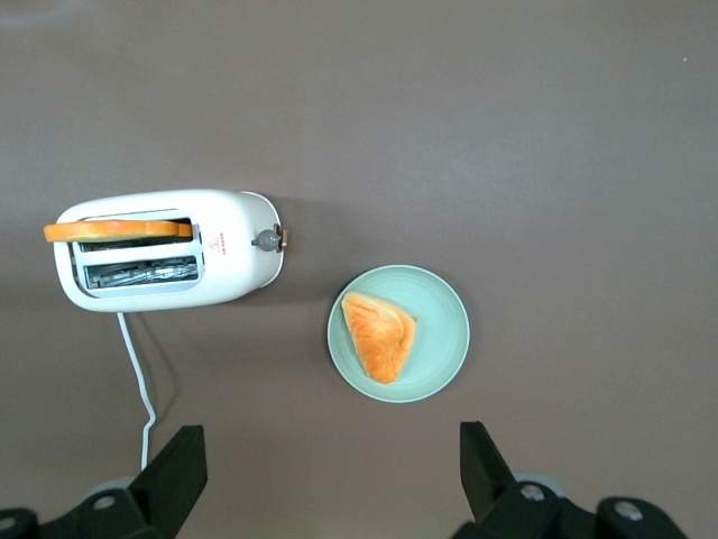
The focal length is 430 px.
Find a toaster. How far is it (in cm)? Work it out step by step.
Location: (228, 253)
Edges: (162, 191), (173, 307)
Size in the image = sqrt((173 - 162)**2 + (307 - 191)**2) = 117 px
Actual size ~ 12.8 cm
Depth = focal length * actual size / size in the image = 430 * 12.8 / 117 = 47.0 cm
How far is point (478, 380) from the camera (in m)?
0.636
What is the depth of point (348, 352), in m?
0.630
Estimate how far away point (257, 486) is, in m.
0.669
